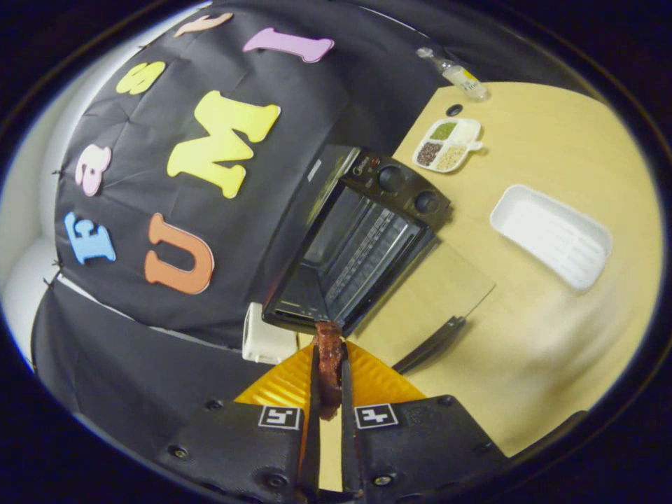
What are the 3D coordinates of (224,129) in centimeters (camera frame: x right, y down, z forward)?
(-34.6, -44.2, 53.8)

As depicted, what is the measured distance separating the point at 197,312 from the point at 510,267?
3.296 ft

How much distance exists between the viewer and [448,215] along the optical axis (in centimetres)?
36.5

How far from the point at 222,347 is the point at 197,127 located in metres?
1.058

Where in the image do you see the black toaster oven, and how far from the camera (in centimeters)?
(360, 238), 48.7 centimeters

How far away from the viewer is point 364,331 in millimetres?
435

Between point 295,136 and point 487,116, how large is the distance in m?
0.541

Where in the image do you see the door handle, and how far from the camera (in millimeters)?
(433, 344), 249 millimeters

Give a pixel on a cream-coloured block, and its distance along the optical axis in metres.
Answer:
(265, 339), 0.589 metres

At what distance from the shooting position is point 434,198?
1.047ft

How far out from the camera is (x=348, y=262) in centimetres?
49.4

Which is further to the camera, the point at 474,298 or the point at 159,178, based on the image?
the point at 159,178

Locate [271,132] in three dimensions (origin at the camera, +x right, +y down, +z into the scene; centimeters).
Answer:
(-19.3, -42.0, 57.6)

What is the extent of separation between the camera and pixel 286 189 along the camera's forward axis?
670 millimetres

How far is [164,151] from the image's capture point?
51.0cm

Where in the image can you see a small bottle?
(458, 75)

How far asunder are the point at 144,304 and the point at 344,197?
3.257 feet

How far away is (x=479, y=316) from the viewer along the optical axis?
243mm

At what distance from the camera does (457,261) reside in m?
0.317

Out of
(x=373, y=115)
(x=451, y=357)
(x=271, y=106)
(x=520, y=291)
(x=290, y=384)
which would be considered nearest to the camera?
(x=290, y=384)

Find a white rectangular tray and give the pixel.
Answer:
(552, 234)
